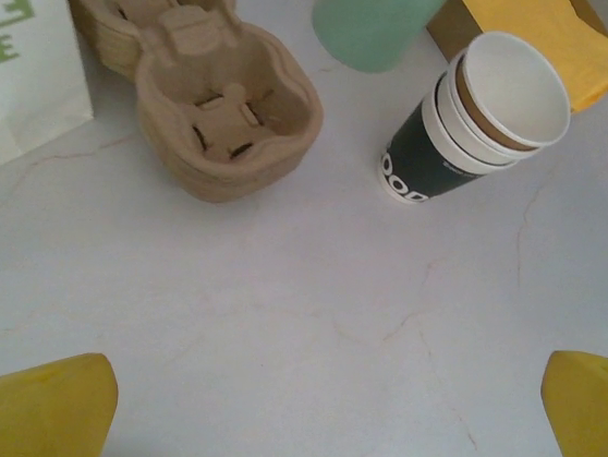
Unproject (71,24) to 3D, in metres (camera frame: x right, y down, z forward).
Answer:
(-0.126, -0.111, 0.233)

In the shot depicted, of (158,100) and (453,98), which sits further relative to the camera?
(453,98)

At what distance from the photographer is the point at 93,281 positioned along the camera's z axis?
0.961 ft

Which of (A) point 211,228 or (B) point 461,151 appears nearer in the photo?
(B) point 461,151

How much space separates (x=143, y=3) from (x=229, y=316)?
23.6cm

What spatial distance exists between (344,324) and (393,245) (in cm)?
8.5

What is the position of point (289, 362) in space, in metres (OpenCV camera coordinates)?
(-0.011, 0.099, 0.319)

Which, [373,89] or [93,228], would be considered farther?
[373,89]

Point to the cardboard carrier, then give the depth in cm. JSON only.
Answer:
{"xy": [205, 118], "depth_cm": 30.3}

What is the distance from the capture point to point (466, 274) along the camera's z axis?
39.5 centimetres

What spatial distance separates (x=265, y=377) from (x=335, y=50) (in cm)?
30.6

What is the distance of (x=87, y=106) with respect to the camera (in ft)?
1.005

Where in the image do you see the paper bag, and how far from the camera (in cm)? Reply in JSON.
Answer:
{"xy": [16, 53], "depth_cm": 22.4}

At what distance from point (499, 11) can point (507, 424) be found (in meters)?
0.433

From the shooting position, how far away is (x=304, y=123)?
0.934 feet

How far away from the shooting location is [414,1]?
34.6 centimetres

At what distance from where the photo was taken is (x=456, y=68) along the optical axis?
27.8 cm

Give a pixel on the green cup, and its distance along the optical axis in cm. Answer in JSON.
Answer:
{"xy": [386, 3], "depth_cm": 35.1}

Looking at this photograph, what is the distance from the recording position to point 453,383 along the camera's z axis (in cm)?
35.7

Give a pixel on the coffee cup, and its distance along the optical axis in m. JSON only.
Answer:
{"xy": [484, 118], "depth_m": 0.262}

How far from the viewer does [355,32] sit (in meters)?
0.387
